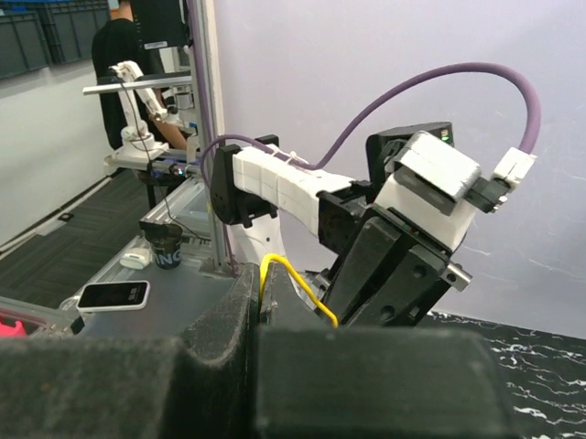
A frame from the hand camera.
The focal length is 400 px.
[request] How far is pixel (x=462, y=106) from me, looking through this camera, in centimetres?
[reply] 68.7 cm.
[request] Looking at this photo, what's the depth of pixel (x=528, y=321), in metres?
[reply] 0.833 m.
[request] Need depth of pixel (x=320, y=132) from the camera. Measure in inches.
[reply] 30.6 in.
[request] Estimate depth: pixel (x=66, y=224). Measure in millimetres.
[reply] 2506 mm.
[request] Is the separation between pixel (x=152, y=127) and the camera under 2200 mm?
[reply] Yes.
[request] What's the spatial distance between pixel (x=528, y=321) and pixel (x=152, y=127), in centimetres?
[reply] 132.9 cm.
